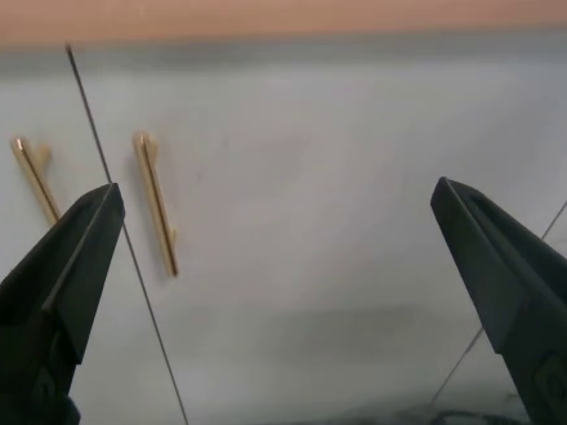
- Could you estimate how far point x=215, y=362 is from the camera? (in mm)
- Roughly 564 millimeters.
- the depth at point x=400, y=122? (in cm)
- About 31.4 centimeters.
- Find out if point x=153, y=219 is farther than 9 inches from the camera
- yes
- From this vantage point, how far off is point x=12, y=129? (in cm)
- Somewhere near 27.6 centimeters.
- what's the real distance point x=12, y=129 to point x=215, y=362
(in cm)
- I'd say 40.2 centimeters.
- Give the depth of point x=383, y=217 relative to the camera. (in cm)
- 38.6 centimeters or so.
